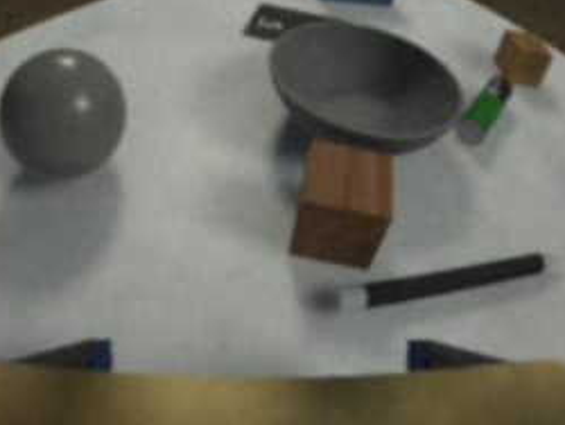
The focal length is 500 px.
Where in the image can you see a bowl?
(364, 87)

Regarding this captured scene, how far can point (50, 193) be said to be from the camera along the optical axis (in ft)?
0.678

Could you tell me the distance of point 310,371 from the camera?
0.561ft

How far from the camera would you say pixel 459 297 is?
200 mm

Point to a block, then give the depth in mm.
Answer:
(523, 59), 307 mm

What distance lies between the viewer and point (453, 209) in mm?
233

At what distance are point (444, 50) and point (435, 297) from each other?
0.703ft

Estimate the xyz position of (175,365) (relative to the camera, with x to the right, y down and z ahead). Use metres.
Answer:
(-0.037, 0.054, 0.166)

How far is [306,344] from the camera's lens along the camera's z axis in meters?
0.178

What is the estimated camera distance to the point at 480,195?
24.2 centimetres

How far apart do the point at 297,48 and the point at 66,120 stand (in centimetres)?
13.7

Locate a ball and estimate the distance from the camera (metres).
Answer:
[62, 114], 0.172 metres

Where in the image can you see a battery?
(484,111)

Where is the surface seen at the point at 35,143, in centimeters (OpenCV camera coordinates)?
(-9.6, -2.7, 17.4)

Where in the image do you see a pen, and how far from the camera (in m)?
(437, 283), 0.191 m

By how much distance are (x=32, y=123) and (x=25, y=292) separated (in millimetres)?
66

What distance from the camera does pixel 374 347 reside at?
0.181m

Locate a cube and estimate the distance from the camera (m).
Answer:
[342,206], 0.178 m

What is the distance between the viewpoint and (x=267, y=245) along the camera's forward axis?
0.205m
